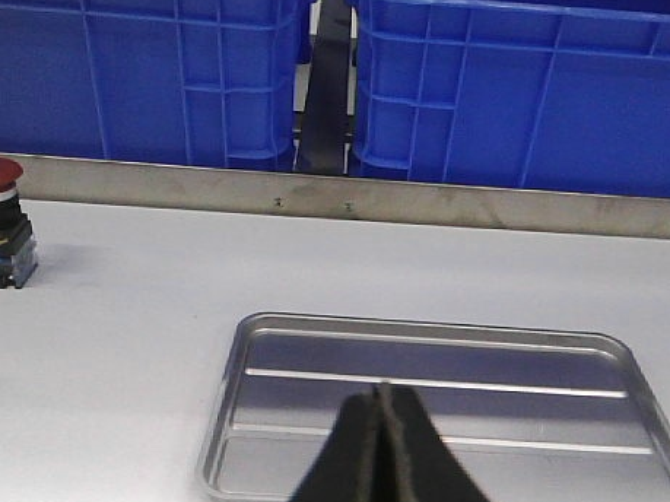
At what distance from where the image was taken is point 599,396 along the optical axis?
399 millimetres

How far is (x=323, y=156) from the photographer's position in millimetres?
602

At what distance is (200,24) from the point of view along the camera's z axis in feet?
1.664

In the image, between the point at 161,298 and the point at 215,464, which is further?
the point at 161,298

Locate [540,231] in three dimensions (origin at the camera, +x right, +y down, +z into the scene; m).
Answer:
(0.170, -0.016, 0.585)

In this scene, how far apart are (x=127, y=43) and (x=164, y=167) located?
9.8 cm

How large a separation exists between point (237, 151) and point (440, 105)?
0.163 m

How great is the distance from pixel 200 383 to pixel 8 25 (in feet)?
0.995

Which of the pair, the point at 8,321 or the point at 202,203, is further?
the point at 202,203

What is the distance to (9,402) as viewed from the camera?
0.379 meters

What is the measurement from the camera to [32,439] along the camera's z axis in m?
0.357

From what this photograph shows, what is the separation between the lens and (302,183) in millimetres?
574

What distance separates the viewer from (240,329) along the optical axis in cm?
43.1

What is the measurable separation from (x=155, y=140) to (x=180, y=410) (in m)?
0.262

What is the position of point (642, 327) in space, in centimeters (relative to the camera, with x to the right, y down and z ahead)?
(20.3, 5.0, 46.7)

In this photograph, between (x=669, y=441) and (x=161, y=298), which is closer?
(x=669, y=441)

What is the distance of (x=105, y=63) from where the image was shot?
533 millimetres

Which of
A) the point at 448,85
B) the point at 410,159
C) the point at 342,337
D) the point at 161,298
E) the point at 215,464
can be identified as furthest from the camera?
the point at 410,159

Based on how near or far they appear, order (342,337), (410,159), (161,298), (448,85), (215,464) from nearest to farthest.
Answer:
(215,464)
(342,337)
(161,298)
(448,85)
(410,159)

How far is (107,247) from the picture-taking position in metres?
0.524

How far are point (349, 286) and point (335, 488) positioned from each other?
411 millimetres

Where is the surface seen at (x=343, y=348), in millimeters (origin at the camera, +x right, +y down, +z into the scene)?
(5, 58, 429)

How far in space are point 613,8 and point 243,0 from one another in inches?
19.08
